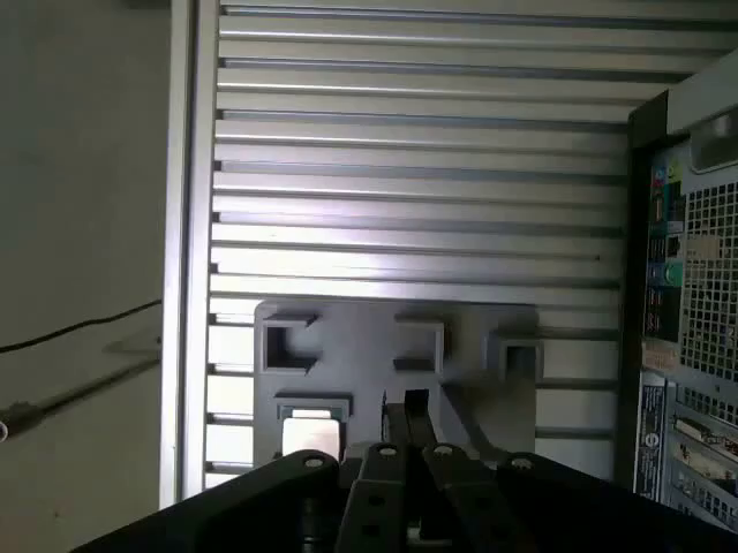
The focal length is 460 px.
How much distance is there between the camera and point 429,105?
0.35m

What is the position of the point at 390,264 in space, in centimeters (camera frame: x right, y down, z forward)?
(1.6, -1.4, 35.2)

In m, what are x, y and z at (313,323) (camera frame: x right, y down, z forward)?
(-0.043, 0.032, 0.349)

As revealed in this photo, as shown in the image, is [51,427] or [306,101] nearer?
[306,101]

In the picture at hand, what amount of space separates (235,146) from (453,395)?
249mm

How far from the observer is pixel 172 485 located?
36.1 cm

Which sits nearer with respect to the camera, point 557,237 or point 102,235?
point 557,237

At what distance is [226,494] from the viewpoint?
0.09 m

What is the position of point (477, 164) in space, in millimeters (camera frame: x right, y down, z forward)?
(82, -90, 347)

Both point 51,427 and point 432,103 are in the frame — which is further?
point 51,427

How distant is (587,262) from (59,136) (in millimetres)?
1315

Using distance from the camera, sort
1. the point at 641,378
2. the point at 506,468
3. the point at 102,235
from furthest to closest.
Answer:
the point at 102,235, the point at 641,378, the point at 506,468

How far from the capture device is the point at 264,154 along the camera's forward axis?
1.152ft

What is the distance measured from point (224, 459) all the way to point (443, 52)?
360 mm

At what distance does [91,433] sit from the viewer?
1.19m

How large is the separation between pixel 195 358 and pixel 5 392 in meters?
1.20

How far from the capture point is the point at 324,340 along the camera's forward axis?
1.145ft

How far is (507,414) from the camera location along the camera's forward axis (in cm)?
35.0

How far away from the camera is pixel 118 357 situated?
3.872 ft

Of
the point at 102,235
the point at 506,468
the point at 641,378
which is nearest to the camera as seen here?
the point at 506,468

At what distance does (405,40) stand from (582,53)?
135 mm

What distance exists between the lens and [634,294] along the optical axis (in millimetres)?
331

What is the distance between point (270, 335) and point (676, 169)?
29.6cm
